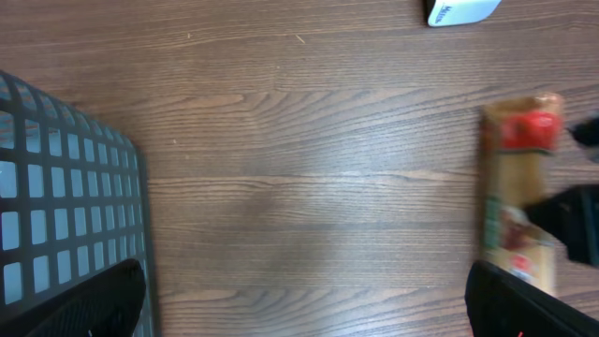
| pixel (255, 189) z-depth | 44.3 cm |
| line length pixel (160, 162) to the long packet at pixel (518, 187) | 49.0 cm |
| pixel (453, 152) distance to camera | 43.2 cm |
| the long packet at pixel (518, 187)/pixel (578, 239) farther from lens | the long packet at pixel (518, 187) |
